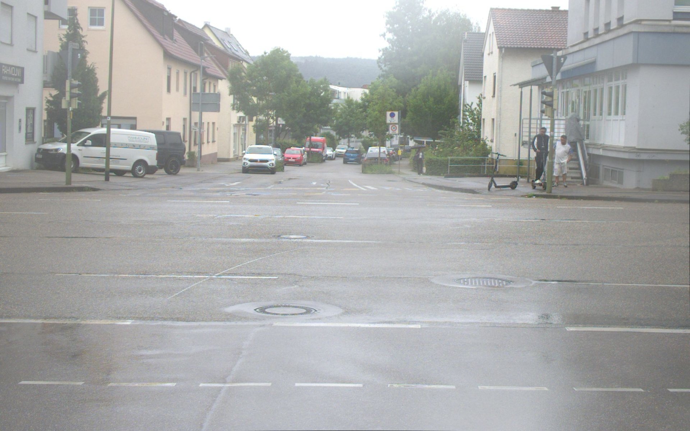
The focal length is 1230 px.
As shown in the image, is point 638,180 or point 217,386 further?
point 638,180

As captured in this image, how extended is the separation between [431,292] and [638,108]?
2555 centimetres

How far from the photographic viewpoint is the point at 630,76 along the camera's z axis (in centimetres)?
4041

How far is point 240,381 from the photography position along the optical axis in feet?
31.7

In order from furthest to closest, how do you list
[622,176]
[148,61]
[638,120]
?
[148,61], [622,176], [638,120]

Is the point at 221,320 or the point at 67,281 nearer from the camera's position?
the point at 221,320

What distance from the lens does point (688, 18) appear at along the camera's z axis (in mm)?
37113

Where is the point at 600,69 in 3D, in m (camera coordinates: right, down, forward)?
(9.39, -5.11, 44.87)

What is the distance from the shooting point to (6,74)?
132 feet

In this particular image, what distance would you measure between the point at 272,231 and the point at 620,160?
74.3 feet

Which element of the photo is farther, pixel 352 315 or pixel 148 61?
pixel 148 61

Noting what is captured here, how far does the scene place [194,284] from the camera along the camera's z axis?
50.5 ft

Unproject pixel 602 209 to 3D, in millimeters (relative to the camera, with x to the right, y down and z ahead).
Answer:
(5832, -25, 27647)

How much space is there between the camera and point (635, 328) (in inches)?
499

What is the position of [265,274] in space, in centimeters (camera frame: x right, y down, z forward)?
(-106, 86, 1688)

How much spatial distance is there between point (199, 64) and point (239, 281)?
61911mm

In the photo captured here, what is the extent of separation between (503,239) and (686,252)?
3.18 m

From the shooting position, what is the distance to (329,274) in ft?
54.3

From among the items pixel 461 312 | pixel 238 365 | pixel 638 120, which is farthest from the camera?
pixel 638 120

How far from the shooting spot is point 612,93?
4374 centimetres

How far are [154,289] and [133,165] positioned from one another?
1304 inches

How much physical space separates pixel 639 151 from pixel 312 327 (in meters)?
26.7

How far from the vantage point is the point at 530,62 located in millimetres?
74076
